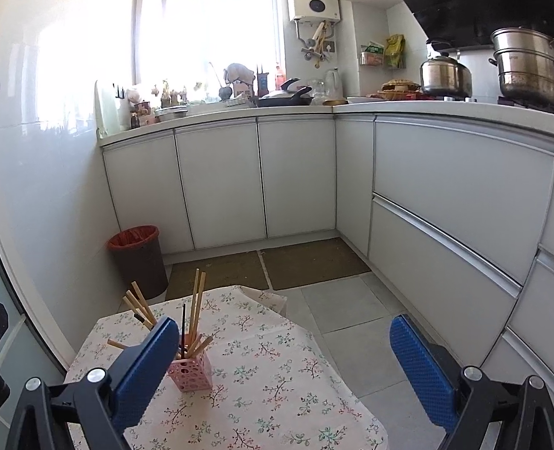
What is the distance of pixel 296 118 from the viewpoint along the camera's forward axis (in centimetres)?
122.5

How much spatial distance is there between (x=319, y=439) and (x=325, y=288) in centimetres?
82.3

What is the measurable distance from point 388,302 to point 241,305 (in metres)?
0.652

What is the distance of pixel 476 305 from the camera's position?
0.520 metres

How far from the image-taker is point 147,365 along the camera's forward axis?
7.6cm

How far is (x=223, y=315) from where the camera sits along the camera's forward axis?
631 millimetres

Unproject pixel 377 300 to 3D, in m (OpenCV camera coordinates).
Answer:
(0.419, 0.310, 1.010)

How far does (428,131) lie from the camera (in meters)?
0.639

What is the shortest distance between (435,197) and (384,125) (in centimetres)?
35.2

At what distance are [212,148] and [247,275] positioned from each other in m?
0.640

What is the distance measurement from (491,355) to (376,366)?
0.374m

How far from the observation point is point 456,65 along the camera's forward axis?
26.98 inches

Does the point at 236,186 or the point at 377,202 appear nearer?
the point at 377,202

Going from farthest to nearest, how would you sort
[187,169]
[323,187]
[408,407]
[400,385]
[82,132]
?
[323,187], [187,169], [82,132], [400,385], [408,407]

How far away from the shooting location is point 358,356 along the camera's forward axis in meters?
0.756

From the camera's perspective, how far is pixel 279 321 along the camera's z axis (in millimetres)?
608

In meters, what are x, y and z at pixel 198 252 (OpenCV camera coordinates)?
(-0.437, 0.149, 1.405)

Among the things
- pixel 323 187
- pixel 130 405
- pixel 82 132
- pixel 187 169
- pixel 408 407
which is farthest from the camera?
pixel 323 187

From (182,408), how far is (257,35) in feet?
6.920

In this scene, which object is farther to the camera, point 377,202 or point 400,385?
point 377,202

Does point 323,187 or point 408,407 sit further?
point 323,187

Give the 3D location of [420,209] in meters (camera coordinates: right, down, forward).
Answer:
(0.450, -0.055, 0.741)

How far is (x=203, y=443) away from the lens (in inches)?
12.41
